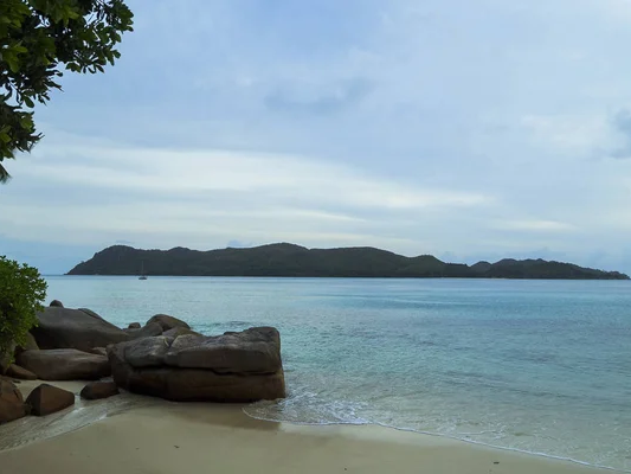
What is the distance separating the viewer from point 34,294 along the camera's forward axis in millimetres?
10951

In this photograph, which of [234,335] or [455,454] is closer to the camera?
[455,454]

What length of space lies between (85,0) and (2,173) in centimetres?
2284

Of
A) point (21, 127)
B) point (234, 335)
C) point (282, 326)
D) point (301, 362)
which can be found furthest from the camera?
point (282, 326)

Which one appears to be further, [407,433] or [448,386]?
[448,386]

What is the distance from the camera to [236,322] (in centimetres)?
3524

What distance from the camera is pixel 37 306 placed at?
11155 millimetres

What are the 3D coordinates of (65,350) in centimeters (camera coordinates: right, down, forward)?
(-625, 283, 1392)

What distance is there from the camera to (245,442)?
8401 mm

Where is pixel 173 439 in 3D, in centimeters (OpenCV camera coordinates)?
(-214, 304, 835)

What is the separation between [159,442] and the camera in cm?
813

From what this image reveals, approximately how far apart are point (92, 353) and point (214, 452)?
27.8ft

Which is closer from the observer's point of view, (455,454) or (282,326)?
(455,454)

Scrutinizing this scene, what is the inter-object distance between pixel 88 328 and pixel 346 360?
820 cm

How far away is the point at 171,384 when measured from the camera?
35.8 ft

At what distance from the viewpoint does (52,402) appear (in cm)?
965

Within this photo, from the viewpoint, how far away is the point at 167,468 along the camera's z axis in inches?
275

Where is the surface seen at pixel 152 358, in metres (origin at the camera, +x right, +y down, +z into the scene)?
(-3.32, 2.47, 11.30)

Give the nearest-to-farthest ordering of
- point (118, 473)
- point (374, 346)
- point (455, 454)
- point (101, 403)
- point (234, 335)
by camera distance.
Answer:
1. point (118, 473)
2. point (455, 454)
3. point (101, 403)
4. point (234, 335)
5. point (374, 346)

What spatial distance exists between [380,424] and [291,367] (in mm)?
7206

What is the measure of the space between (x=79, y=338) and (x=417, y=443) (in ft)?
37.5

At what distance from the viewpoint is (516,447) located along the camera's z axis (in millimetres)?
8722

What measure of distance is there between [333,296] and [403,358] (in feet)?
174
